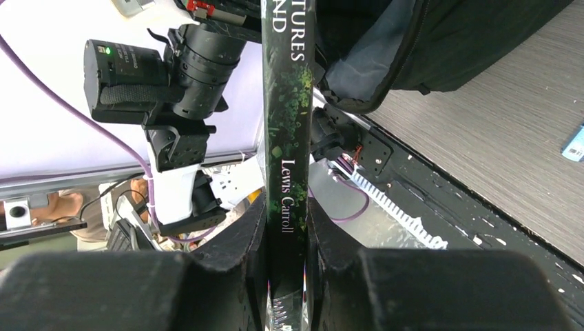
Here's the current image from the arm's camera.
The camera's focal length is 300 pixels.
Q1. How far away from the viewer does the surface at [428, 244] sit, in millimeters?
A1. 549 mm

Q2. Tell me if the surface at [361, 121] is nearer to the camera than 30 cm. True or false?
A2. False

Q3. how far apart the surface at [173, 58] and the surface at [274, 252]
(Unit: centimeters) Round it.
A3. 25 cm

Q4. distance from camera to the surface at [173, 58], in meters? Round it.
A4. 0.28 m

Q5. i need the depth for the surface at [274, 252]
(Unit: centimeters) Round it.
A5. 10 cm

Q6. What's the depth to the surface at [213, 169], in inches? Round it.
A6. 22 in

